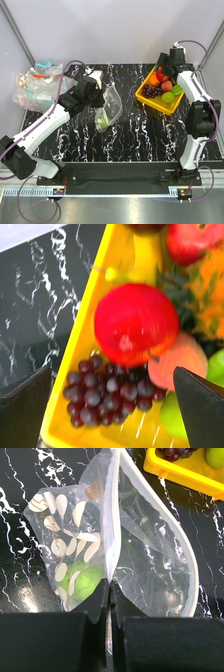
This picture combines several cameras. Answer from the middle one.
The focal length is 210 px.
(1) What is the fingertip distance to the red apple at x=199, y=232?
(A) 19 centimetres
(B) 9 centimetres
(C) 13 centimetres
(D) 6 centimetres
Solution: A
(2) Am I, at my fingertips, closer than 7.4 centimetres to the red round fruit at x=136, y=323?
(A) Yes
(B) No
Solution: A
